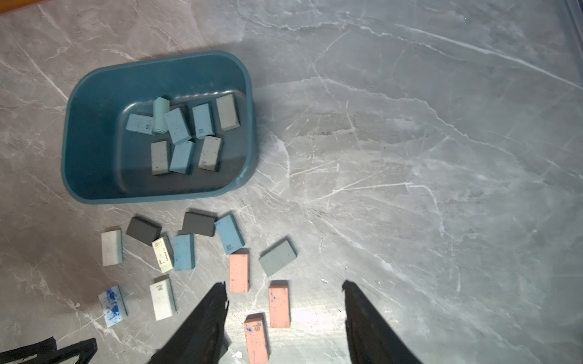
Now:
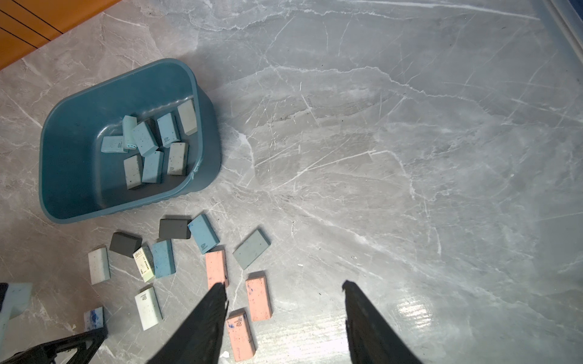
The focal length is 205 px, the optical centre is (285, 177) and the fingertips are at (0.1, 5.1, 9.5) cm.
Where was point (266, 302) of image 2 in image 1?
[287, 311]
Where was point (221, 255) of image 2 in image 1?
[246, 259]
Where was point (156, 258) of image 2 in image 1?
[177, 251]
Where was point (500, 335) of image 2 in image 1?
out of view
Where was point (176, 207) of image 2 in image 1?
[202, 202]
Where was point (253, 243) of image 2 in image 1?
[282, 252]
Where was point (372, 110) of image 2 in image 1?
[414, 143]
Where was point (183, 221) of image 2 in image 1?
[210, 218]
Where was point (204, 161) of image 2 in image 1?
[250, 167]
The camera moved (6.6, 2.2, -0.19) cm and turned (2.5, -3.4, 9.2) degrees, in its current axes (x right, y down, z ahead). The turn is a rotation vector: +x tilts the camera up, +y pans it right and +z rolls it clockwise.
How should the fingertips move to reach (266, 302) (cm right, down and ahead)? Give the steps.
Same point in image 1: (287, 311)
Lens distortion: small
With the camera's turn undone = (287, 311) rotated by (-2.5, 3.4, -9.2) degrees = (322, 322)
Disparity in x = 322 − 266 = 56 px
Pixels from centre = 322 − 285 = 37 px
Depth = (focal length × move right − pixels from centre × move ahead) / disparity = (205 × 6.6 − 37 × (-0.19)) / 56 = (1353 − (-7.03)) / 56 = 1360.03 / 56 = 24.3 cm
Right of the camera ≈ -2.2 cm
Down from the camera ≈ 13.8 cm
From the fingertips = (right, down, depth) − fingertips = (-2.2, 13.8, 24.3) − (0.1, 5.1, 9.5) = (-2.3, 8.7, 14.8) cm
Between the fingers? no
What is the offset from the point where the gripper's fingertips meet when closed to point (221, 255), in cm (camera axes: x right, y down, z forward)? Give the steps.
Same point in image 1: (246, 259)
Lens distortion: small
With the camera's turn undone = (246, 259) rotated by (-2.5, 3.4, -9.2) degrees = (272, 273)
Disparity in x = 272 − 221 = 51 px
Pixels from centre = 272 − 285 = -13 px
Depth = (focal length × move right − pixels from centre × move ahead) / disparity = (205 × 6.6 − (-13) × (-0.19)) / 51 = (1353 − 2.47) / 51 = 1350.53 / 51 = 26.5 cm
Right of the camera ≈ -8.2 cm
Down from the camera ≈ 9.4 cm
From the fingertips = (right, down, depth) − fingertips = (-8.2, 9.4, 26.5) − (0.1, 5.1, 9.5) = (-8.3, 4.3, 17.0) cm
Between the fingers? no
